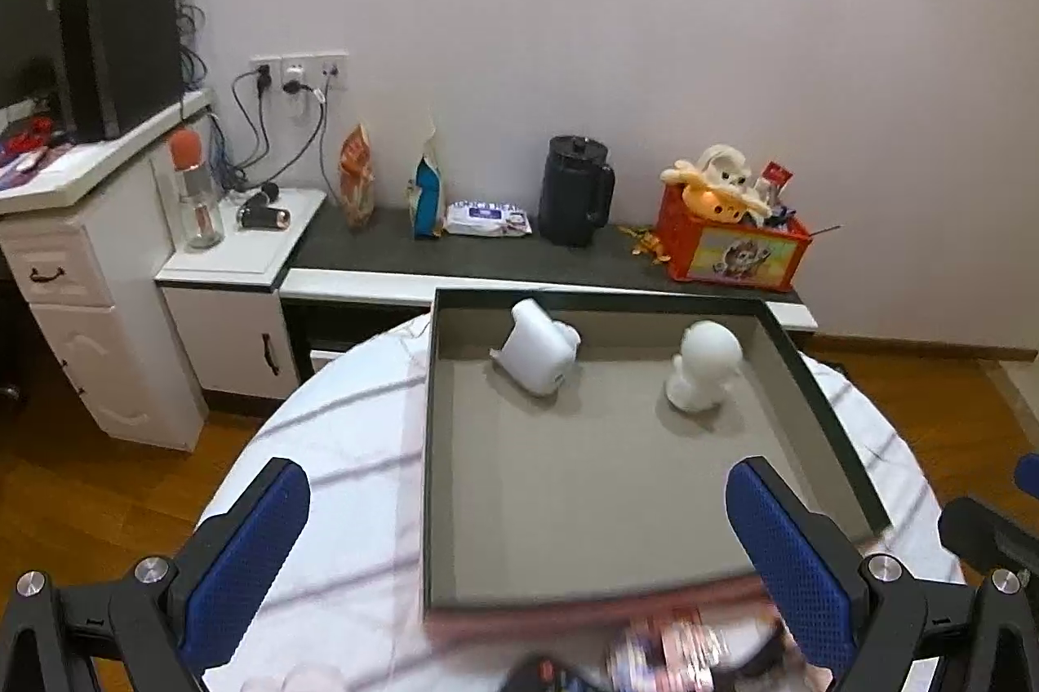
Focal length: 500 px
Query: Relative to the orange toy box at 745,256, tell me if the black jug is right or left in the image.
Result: left
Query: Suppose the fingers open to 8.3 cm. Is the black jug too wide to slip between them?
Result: Yes
